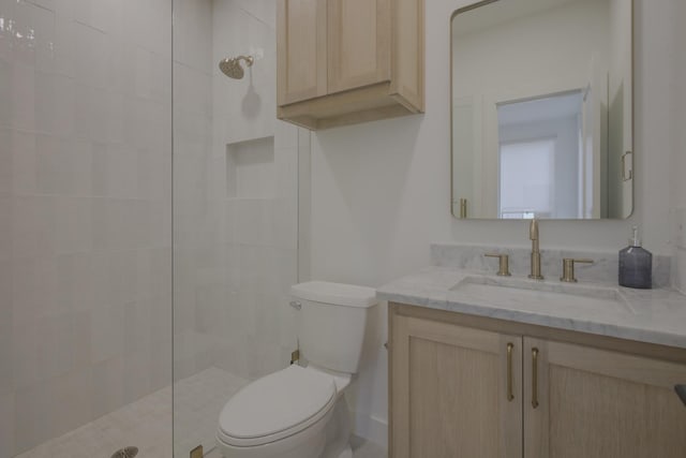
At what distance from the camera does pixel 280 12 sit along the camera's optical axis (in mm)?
1450

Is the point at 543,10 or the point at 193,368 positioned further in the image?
the point at 193,368

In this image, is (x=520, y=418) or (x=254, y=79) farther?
(x=254, y=79)

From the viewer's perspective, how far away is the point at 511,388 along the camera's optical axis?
0.86 meters

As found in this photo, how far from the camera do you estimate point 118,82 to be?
182cm

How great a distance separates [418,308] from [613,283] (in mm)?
740

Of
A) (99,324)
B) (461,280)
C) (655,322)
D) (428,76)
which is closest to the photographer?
(655,322)

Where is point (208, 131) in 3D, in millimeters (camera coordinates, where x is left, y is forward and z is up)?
(736, 1697, 534)

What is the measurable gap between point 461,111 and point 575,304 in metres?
0.90

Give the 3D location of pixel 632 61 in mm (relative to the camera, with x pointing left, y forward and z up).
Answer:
(-1029, 1101, 593)

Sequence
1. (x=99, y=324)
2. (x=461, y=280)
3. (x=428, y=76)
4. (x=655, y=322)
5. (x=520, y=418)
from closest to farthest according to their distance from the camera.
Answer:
1. (x=655, y=322)
2. (x=520, y=418)
3. (x=461, y=280)
4. (x=428, y=76)
5. (x=99, y=324)

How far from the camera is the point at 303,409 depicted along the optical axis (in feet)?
3.61

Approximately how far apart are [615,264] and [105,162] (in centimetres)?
249

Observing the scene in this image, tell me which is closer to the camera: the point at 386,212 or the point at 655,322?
the point at 655,322

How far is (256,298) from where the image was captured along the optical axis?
6.00ft

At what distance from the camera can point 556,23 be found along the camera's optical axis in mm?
1218

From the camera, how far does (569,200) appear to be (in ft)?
3.97

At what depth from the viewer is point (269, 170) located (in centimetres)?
188

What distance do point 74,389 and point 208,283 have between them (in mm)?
911

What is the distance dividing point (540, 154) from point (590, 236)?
0.36 meters

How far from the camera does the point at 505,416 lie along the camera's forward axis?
0.87 meters

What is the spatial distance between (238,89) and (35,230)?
1.25 m

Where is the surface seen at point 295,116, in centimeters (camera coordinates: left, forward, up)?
(23, 153, 55)
